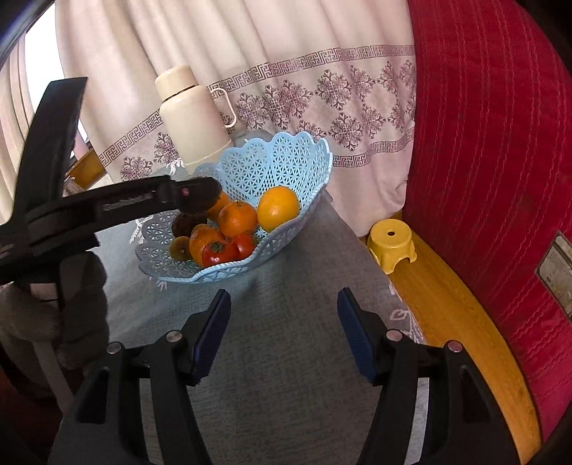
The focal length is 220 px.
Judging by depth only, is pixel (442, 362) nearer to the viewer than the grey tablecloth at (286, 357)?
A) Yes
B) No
A)

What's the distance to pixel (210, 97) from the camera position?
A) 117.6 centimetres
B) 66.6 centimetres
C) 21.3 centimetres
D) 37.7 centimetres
D)

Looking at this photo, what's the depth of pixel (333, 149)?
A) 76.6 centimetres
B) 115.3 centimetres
A)

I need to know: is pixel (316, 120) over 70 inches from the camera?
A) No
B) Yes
A)

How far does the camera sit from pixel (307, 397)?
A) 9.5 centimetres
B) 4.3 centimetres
A)

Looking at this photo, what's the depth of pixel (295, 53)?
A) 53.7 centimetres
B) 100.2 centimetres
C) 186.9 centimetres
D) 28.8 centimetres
A)

